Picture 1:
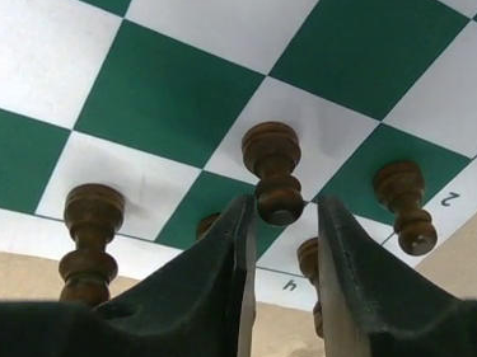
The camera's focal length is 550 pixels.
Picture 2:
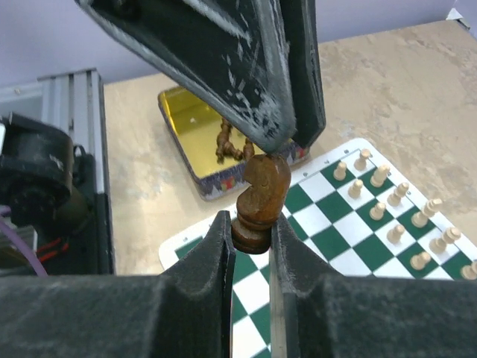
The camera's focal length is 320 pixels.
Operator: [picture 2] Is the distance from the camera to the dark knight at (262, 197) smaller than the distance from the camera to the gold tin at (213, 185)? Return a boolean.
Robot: True
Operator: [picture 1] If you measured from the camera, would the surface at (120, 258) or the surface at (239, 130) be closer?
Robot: The surface at (239, 130)
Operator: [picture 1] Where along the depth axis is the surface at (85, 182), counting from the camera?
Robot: ~16.2cm
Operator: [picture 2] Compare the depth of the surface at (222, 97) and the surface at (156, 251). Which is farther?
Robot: The surface at (156, 251)
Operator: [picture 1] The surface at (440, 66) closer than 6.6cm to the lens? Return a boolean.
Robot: False
